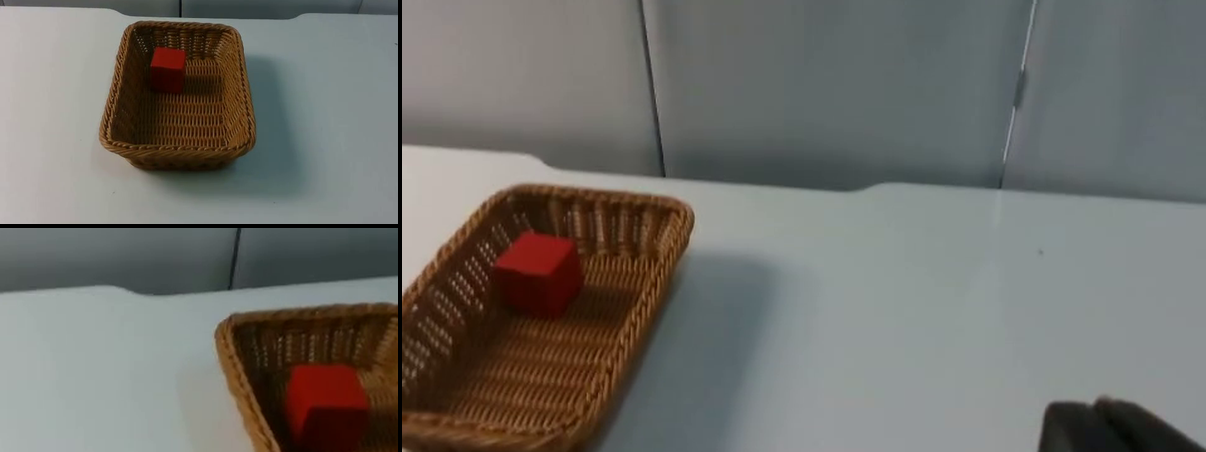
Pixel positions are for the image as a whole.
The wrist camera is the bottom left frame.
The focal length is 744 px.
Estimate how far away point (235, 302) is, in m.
0.802
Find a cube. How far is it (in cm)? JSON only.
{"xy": [326, 407], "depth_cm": 58.4}
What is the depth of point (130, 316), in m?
0.783
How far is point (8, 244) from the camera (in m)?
0.811
